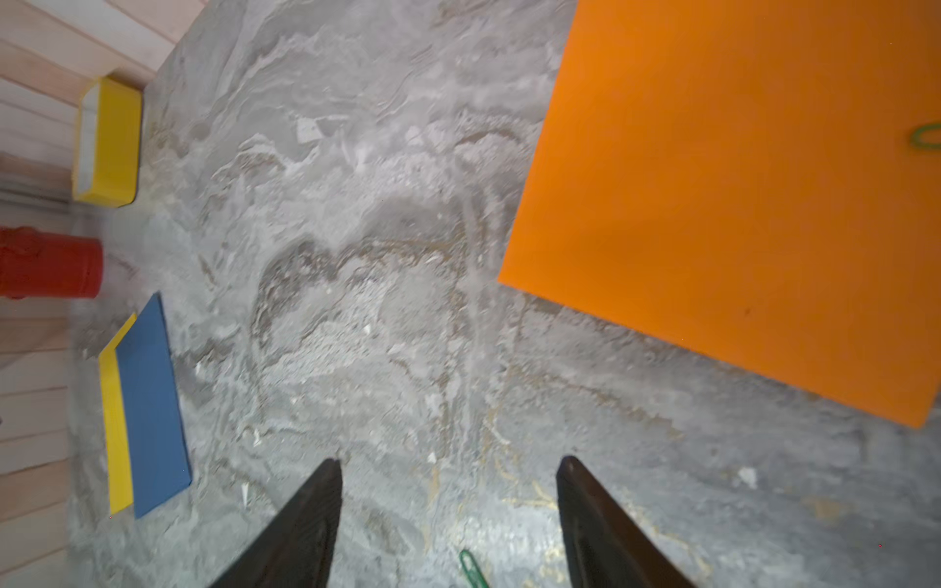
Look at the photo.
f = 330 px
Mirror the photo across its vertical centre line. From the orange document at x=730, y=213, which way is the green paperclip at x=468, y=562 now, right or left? right
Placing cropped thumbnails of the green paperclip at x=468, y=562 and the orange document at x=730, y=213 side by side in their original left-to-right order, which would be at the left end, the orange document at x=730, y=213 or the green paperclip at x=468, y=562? the green paperclip
